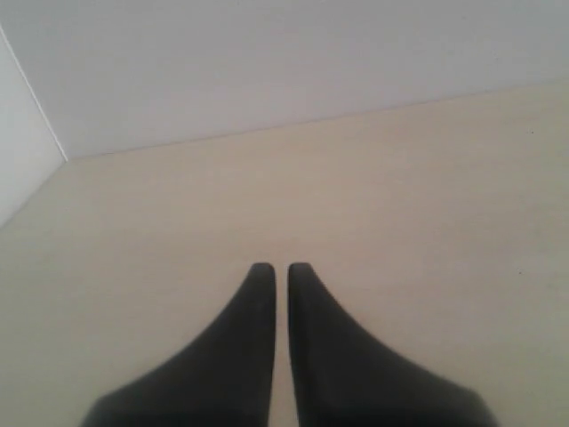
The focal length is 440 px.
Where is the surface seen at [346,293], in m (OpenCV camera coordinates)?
(0.052, 0.082, 0.362)

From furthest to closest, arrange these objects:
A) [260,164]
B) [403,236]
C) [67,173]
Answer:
[67,173] → [260,164] → [403,236]

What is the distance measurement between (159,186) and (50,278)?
0.581 feet

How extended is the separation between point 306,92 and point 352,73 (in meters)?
0.070

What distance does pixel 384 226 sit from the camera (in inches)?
16.78

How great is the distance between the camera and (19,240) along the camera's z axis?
1.752 feet

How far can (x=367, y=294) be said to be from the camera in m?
0.357

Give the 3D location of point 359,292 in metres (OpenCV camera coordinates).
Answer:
(0.063, 0.081, 0.360)

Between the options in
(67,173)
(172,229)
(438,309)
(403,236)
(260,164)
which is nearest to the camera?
(438,309)

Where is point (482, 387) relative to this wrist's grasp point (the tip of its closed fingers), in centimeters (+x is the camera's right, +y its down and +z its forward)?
(12.2, 8.8, 15.5)

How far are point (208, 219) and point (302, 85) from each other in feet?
0.851

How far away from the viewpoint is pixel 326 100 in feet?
2.124

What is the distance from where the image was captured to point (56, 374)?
34.7 cm

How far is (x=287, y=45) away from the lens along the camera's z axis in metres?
0.604

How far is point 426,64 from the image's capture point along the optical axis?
0.618 m

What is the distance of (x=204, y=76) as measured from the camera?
0.625 metres

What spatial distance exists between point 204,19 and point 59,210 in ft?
1.035

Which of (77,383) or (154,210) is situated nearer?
(77,383)

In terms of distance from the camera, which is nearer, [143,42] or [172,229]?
[172,229]

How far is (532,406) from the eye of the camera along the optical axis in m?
0.258

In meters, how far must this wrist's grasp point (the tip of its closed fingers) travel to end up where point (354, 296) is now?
0.250

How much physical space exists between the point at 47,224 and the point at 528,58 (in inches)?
26.61

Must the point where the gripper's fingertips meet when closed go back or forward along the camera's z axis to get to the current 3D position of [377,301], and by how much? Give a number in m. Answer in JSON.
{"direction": "forward", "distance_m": 0.230}

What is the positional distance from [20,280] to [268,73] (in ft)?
1.310

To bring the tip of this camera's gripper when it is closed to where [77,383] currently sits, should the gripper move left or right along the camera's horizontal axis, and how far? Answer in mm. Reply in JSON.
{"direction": "left", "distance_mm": 157}

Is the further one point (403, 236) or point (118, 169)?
point (118, 169)

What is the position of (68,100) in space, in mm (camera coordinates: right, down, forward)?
(-314, -137, 645)
